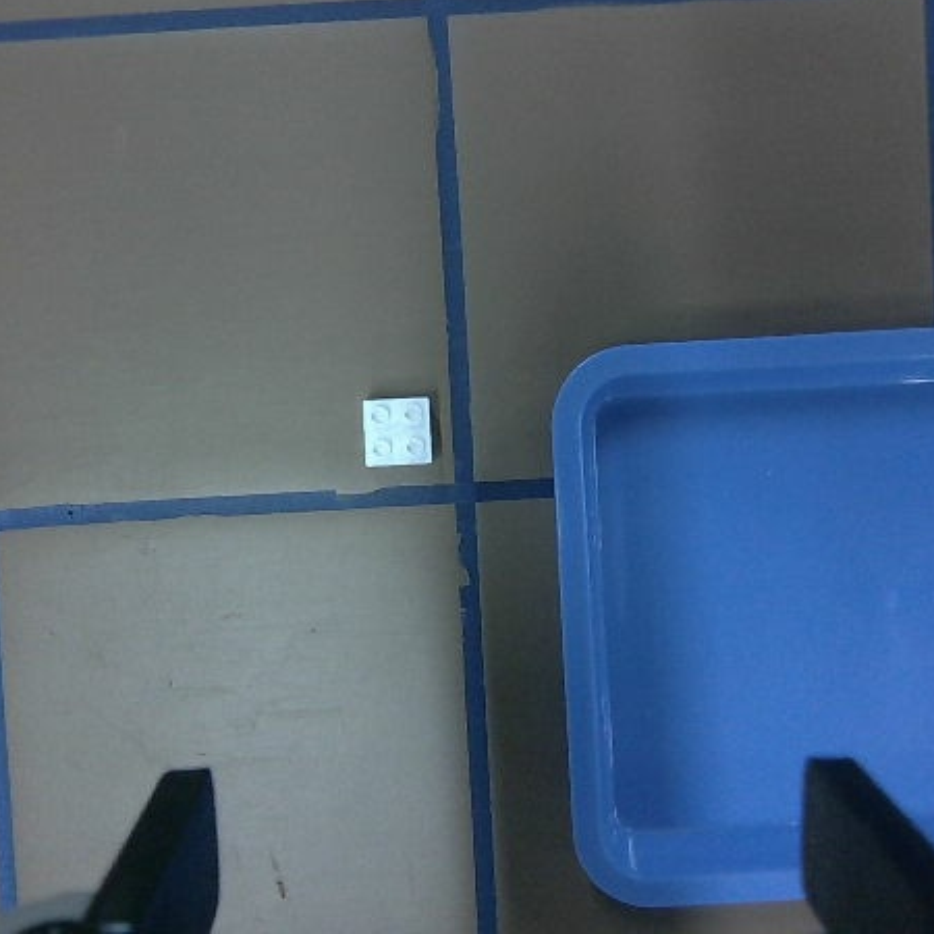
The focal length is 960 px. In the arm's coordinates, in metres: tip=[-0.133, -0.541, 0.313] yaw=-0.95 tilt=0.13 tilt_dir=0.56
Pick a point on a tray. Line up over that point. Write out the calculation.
Tray: at (825, 530)
Where the gripper would land: (453, 564)
Gap right in the image ≈ 0.184 m
Gap up in the image ≈ 0.013 m
Image right, in the arm's axes = (cos(yaw), sin(yaw)) = (cos(-0.95), sin(-0.95)) = (0.582, -0.813)
Image up, in the arm's axes = (-sin(yaw), cos(yaw)) = (0.813, 0.582)
Move = gap right × image right + gap up × image up = 0.184 × (0.582, -0.813) + 0.013 × (0.813, 0.582) = (0.118, -0.142) m
New position = tip + move = (-0.133, -0.541) + (0.118, -0.142) = (-0.015, -0.683) m
Distance to move = √(0.118² + (-0.142)²) = 0.185 m
Lined up before the move (within 0.02 m)? 0.185 ≥ 0.02, so no
